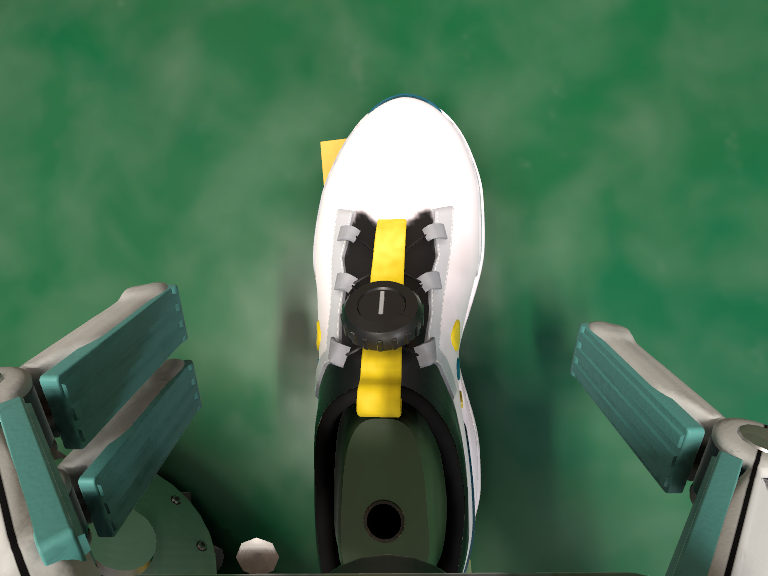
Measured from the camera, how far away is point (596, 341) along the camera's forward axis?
0.119 metres

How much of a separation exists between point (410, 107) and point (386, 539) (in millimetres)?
163

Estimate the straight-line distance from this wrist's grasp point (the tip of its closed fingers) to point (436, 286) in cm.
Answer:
2.7

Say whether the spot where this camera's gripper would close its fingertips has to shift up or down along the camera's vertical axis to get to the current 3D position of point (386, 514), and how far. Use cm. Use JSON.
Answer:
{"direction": "down", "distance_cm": 5.2}

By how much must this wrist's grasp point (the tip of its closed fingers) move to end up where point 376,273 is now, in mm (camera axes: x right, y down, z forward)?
(-2, -24, 8)

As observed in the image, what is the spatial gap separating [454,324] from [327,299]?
46 mm

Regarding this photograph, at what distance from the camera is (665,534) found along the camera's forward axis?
0.675ft

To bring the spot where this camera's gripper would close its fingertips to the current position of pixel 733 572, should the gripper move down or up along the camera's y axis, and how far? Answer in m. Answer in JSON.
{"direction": "down", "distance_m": 0.021}

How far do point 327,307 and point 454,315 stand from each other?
4.5 cm

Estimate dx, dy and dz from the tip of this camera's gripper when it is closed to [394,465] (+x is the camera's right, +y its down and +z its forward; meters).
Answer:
(0.003, 0.031, -0.015)

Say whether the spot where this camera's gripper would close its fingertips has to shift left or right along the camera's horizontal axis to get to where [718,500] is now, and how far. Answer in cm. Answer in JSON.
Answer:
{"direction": "right", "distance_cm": 5.6}

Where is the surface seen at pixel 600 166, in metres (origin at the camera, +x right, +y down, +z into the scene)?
(0.115, -0.064, 0.220)

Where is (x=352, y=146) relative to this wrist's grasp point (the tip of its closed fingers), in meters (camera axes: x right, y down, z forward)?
(-0.014, -0.082, 0.054)

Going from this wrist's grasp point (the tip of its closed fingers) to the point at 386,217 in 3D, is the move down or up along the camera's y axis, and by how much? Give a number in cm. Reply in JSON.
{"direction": "up", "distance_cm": 4.6}

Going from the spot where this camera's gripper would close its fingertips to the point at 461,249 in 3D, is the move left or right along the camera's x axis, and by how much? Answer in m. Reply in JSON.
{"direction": "right", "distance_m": 0.031}

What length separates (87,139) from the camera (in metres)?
0.246

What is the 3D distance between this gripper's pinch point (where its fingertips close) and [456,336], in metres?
0.032

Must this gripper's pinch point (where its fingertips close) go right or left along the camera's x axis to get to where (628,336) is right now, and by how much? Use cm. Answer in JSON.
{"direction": "right", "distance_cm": 7.0}

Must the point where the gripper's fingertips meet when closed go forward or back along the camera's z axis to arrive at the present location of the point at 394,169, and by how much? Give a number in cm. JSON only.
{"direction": "forward", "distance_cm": 4.0}

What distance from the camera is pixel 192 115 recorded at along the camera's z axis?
0.793ft
